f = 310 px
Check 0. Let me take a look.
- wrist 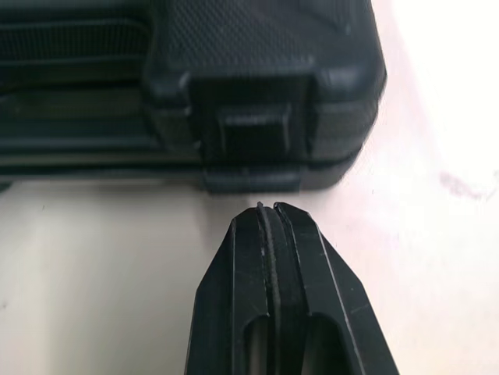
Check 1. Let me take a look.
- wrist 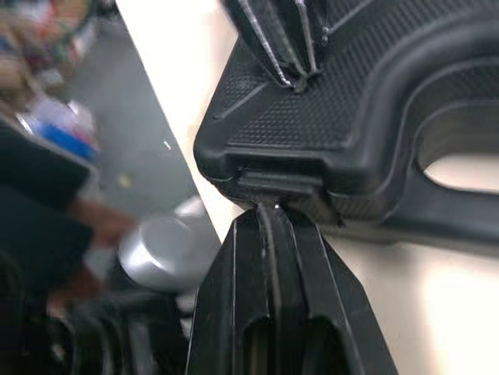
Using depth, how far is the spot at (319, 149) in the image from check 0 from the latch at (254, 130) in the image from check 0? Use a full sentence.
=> The straight-line distance between the spot at (319, 149) in the image from check 0 and the latch at (254, 130) in the image from check 0 is 19mm.
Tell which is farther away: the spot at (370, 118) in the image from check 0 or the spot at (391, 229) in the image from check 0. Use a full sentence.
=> As for the spot at (370, 118) in the image from check 0 and the spot at (391, 229) in the image from check 0, the farther away is the spot at (391, 229) in the image from check 0.
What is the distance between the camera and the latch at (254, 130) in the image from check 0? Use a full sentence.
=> Relative to the camera, the latch at (254, 130) in the image from check 0 sits at a depth of 76mm.
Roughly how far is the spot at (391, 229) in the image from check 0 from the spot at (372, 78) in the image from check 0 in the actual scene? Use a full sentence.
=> Measured point to point, the spot at (391, 229) in the image from check 0 and the spot at (372, 78) in the image from check 0 are 62mm apart.
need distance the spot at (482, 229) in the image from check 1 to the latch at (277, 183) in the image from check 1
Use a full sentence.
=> Taking depth into account, the spot at (482, 229) in the image from check 1 and the latch at (277, 183) in the image from check 1 are 49mm apart.
